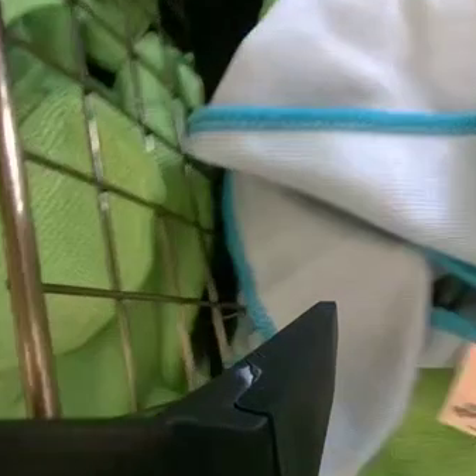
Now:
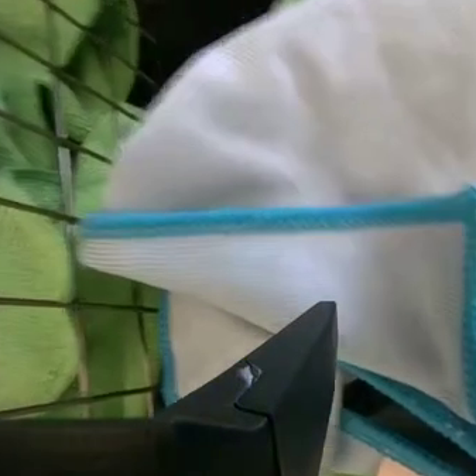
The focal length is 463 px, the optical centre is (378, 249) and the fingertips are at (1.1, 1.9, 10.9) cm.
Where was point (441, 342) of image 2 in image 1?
out of view
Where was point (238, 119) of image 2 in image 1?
[349, 28]
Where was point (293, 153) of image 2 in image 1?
[394, 64]
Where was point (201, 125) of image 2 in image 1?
[315, 29]
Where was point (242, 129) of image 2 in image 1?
[351, 38]
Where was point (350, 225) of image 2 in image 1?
[460, 130]
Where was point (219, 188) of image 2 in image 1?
[327, 89]
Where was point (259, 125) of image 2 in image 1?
[367, 36]
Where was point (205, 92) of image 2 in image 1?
[324, 5]
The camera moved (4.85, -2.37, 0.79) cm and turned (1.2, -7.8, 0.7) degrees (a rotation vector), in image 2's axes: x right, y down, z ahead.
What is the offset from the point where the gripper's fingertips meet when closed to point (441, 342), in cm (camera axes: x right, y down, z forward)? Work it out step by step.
In image 1: out of view, so can't triangulate
Depth ~ 11.6 cm
Right of the camera = (x - centre x) * depth / focal length = (441 - 378) * 11.6 / 463 = 1.6 cm
Down from the camera = (y - centre y) * depth / focal length = (342 - 249) * 11.6 / 463 = 2.3 cm
Offset = (right, down, depth) - fingertips = (1.6, 2.3, 11.6) - (1.1, 1.9, 10.9) = (0.5, 0.4, 0.7) cm
Between the fingers? yes
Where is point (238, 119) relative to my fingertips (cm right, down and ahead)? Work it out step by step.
In image 1: (349, 28)
Lens distortion: small
Corrected for the turn = (349, 28) rotated by (-1.2, 7.8, -0.7) degrees = (409, 40)
Shift in x = 409 - 238 = 171 px
Pixels from centre = 409 - 378 = 31 px
Depth = (focal length * move right - pixels from centre * move ahead) / shift = (463 * 4.85 - 31 * 0.79) / 171 = (2245.55 - 24.49) / 171 = 2221.06 / 171 = 13.0 cm
Right of the camera = (x - centre x) * depth / focal length = (238 - 378) * 13.0 / 463 = -3.9 cm
Down from the camera = (y - centre y) * depth / focal length = (119 - 249) * 13.0 / 463 = -3.7 cm
Offset = (right, down, depth) - fingertips = (-3.9, -3.7, 13.0) - (1.1, 1.9, 10.9) = (-5.0, -5.6, 2.1) cm
Between the fingers? no
